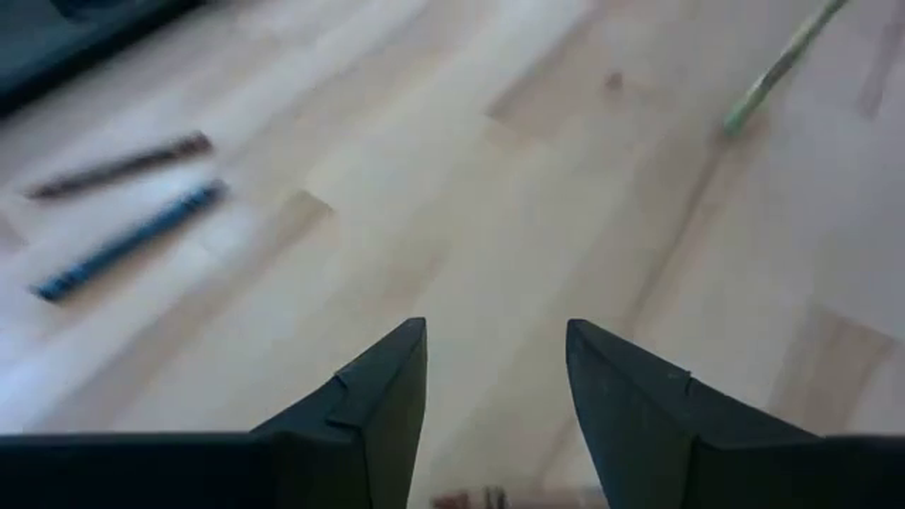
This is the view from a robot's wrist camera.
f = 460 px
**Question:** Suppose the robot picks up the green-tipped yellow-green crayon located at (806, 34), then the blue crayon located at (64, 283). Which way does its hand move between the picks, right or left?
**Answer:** left

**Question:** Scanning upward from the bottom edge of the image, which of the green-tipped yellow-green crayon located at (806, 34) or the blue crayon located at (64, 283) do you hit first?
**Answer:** the blue crayon

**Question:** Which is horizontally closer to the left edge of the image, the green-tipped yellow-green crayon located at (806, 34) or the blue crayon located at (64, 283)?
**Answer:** the blue crayon

